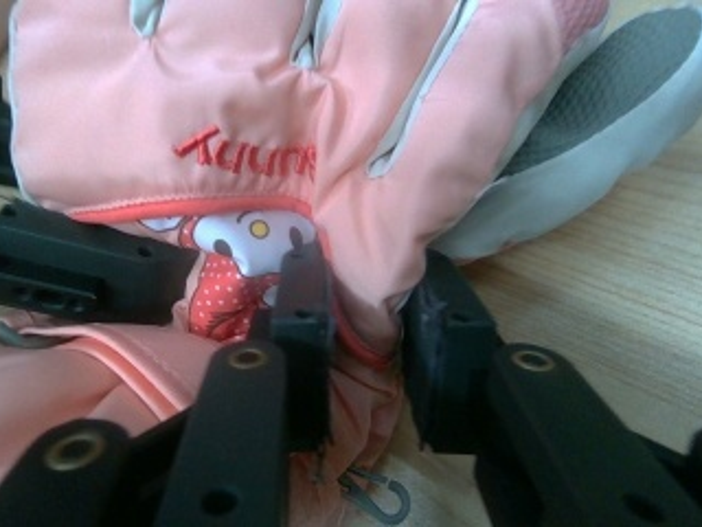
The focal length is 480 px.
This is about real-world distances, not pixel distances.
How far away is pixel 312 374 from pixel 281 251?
1.08 inches

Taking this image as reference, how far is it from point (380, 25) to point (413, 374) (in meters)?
0.058

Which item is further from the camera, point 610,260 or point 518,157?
point 610,260

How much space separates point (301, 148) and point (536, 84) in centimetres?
4.0

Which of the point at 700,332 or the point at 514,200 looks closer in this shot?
the point at 514,200

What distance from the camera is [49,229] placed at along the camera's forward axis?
0.262 ft

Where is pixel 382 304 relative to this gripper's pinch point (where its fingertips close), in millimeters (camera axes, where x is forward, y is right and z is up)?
(-27, 5, -1)

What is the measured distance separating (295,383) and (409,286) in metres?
0.027

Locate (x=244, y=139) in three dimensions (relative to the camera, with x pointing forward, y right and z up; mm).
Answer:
(81, -18, 21)

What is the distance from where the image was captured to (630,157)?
84mm

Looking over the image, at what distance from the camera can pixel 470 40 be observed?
0.075 meters

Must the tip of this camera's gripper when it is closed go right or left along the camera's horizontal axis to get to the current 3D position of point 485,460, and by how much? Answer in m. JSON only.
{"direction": "right", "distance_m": 0.020}

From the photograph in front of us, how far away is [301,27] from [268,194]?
2.9cm

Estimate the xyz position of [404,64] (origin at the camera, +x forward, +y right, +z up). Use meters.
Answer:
(0.077, 0.008, 0.032)

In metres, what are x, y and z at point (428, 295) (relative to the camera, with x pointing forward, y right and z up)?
(0.082, 0.013, -0.005)

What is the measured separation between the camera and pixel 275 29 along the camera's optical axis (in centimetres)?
7.6

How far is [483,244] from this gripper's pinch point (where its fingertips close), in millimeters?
32

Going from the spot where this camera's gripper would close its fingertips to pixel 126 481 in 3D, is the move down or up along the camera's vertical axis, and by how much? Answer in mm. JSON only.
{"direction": "down", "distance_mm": 17}

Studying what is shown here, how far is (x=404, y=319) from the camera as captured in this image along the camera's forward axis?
3.51 inches

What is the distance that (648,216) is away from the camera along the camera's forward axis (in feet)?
0.390

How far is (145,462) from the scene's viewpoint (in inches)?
2.17

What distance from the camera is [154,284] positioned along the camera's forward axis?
0.087 metres

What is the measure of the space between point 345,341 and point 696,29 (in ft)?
0.250

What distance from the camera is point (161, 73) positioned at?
3.00 inches
